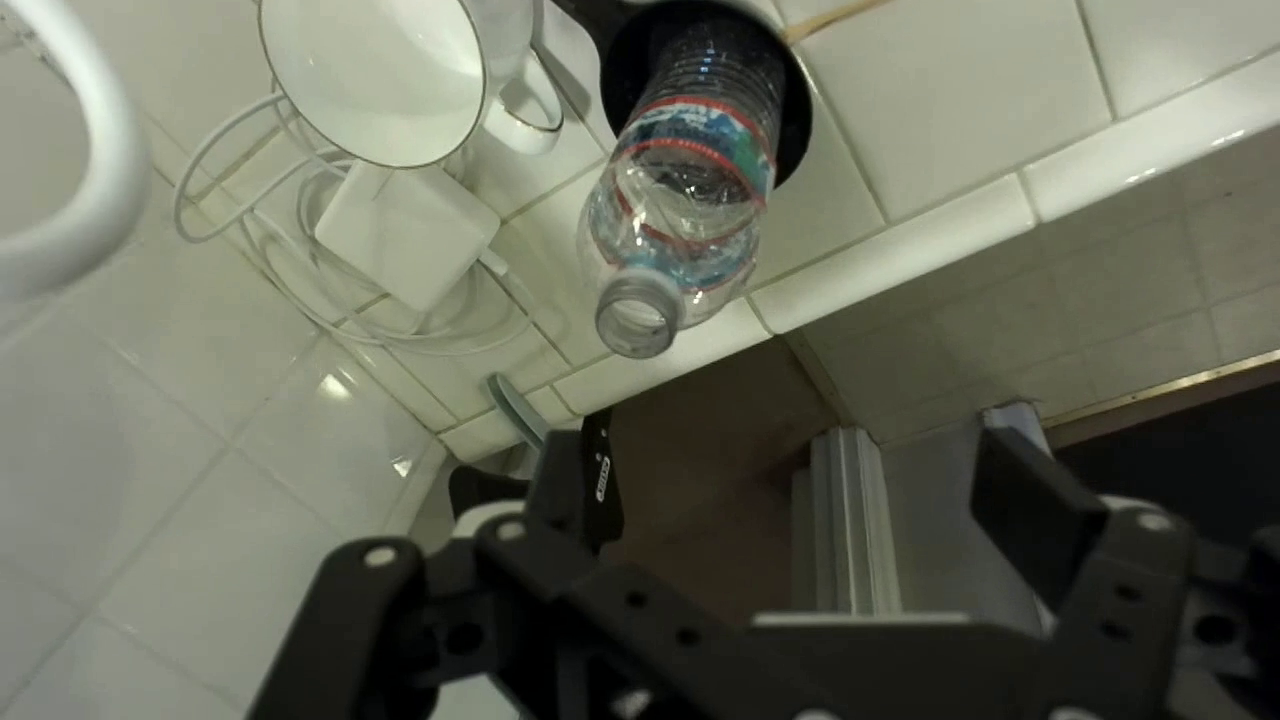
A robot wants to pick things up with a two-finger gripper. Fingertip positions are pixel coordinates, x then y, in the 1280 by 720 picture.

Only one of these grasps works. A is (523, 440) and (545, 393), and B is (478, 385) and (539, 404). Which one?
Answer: A

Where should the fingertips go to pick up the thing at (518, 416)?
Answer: [[489, 413], [544, 392]]

